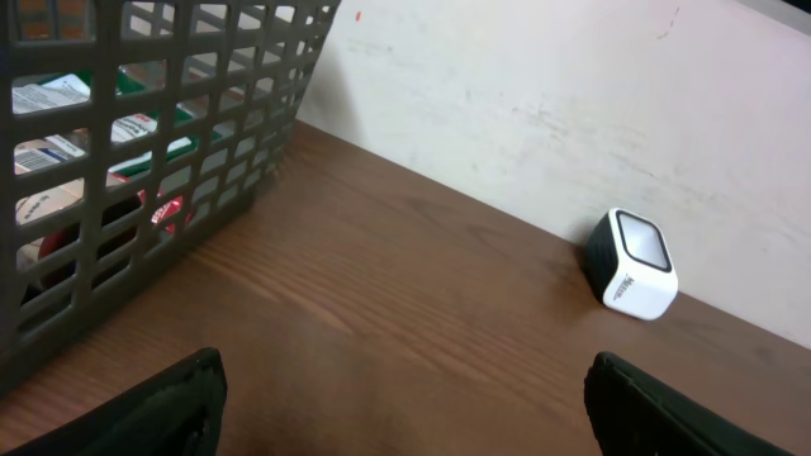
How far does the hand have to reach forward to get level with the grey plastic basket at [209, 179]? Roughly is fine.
20 cm
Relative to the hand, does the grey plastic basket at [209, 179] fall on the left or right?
left
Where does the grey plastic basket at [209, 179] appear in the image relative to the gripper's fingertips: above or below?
above
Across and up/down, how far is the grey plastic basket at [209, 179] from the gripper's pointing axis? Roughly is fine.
14 cm left / 2 cm down
